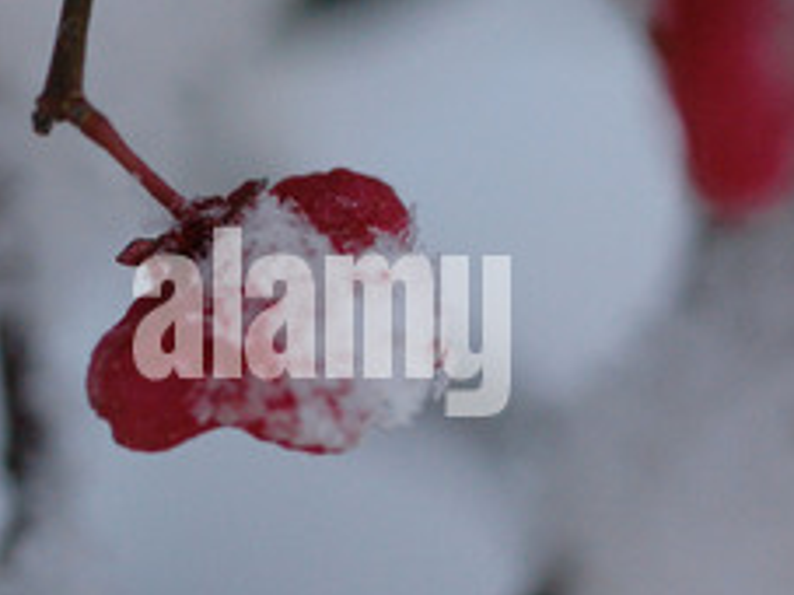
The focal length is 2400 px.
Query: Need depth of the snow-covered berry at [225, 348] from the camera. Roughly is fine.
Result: 10 cm
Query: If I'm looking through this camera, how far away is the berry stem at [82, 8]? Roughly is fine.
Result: 10 cm
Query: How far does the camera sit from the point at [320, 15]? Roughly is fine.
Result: 14 cm
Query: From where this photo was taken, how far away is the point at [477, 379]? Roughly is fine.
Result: 14 cm
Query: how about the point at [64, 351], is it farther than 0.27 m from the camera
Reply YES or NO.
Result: NO
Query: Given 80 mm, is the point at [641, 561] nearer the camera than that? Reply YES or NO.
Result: NO
